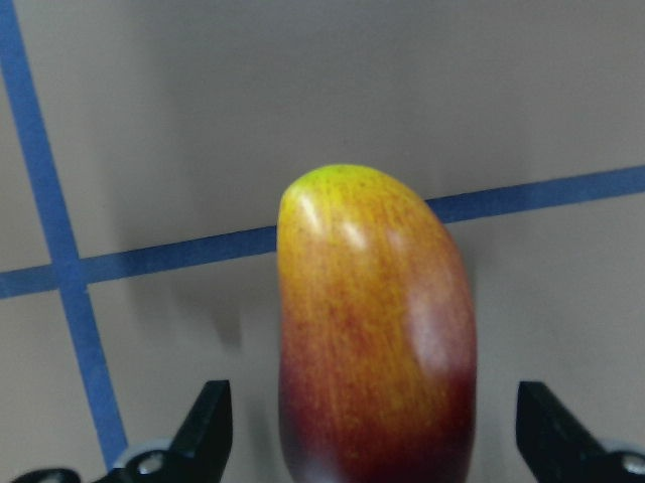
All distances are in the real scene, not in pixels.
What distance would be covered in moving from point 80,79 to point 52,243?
0.061 m

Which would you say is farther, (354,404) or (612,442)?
(612,442)

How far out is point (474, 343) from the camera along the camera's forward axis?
14.4cm

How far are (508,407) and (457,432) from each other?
0.249 ft

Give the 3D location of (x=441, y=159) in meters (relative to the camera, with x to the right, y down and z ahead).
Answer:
(0.041, -0.030, 0.176)

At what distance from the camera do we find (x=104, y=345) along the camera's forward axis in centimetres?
18.6

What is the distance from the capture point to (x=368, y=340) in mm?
126

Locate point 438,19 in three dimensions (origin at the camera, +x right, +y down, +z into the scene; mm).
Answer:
(38, -78, 166)

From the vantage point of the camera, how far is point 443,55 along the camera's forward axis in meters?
0.168

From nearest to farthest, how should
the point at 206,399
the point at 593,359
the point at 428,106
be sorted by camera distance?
the point at 206,399 < the point at 428,106 < the point at 593,359

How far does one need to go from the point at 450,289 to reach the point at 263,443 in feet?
0.375

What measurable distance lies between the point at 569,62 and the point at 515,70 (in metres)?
0.020

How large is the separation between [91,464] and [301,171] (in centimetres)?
15.1

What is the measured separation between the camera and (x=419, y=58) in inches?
6.62

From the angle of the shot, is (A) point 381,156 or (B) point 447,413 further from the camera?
(A) point 381,156

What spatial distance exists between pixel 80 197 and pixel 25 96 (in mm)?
39

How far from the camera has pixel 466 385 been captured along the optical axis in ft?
0.453

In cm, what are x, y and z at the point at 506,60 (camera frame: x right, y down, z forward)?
(6.3, -6.5, 17.0)

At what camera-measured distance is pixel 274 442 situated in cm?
19.8

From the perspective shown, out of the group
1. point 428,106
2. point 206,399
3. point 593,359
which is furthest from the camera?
point 593,359

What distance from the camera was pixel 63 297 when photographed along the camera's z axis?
181mm

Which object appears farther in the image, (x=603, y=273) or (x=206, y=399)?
(x=603, y=273)

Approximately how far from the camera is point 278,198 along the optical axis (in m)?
0.176
